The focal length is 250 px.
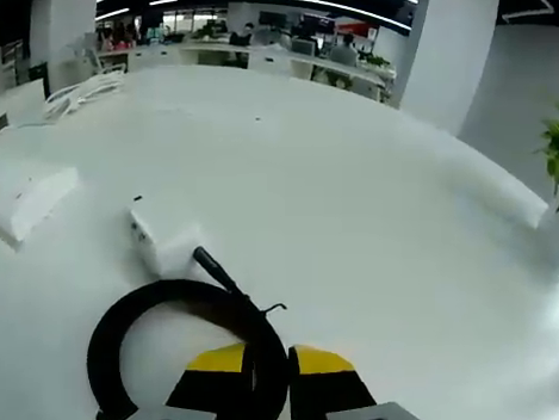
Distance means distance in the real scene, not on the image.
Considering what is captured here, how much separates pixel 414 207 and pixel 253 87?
0.49 metres

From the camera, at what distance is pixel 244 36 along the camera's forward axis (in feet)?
7.93

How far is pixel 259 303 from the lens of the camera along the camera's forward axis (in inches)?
5.64

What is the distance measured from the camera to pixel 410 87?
2091 millimetres

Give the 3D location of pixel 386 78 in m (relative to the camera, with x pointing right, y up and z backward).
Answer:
(1.947, 2.453, -3.872)

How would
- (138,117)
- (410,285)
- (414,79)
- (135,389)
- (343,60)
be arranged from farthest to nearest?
(343,60), (414,79), (138,117), (410,285), (135,389)

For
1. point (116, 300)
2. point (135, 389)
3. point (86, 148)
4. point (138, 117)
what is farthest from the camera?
point (138, 117)

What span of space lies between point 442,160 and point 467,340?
1.456ft

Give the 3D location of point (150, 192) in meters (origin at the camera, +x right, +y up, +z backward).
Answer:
(-0.115, 0.018, -0.206)

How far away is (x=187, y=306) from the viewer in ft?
0.44

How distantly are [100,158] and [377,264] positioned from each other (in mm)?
315

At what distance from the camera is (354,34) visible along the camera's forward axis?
3.97 metres

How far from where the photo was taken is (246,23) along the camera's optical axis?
4026 millimetres

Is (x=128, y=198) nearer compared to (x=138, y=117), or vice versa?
(x=128, y=198)

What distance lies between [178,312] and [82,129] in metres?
0.38

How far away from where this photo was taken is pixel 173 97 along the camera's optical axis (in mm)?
455

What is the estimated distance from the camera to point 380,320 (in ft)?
0.48

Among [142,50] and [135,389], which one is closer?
[135,389]

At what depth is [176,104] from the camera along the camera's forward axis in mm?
414

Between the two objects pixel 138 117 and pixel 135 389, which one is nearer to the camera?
pixel 135 389

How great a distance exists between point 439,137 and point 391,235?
648 millimetres

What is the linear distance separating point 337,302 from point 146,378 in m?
0.12

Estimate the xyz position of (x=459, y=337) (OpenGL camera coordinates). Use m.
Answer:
(0.142, -0.093, -0.140)
